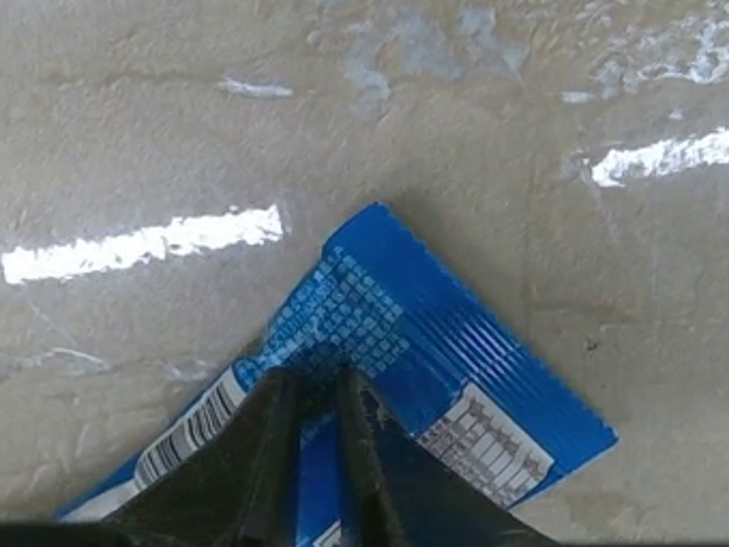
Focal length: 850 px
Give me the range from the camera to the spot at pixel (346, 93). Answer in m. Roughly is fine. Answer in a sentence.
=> From the lens, the spot at pixel (346, 93) is about 0.14m away.
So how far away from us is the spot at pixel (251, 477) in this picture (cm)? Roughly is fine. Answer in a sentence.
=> The spot at pixel (251, 477) appears at a camera distance of 10cm.
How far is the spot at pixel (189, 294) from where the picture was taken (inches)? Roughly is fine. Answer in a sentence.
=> Looking through the camera, the spot at pixel (189, 294) is about 6in away.
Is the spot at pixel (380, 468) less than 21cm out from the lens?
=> yes
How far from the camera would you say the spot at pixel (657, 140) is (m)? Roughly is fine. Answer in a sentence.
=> The spot at pixel (657, 140) is at a depth of 0.14m.
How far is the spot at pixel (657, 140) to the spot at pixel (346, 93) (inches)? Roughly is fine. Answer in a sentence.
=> The actual distance between the spot at pixel (657, 140) and the spot at pixel (346, 93) is close to 2in.
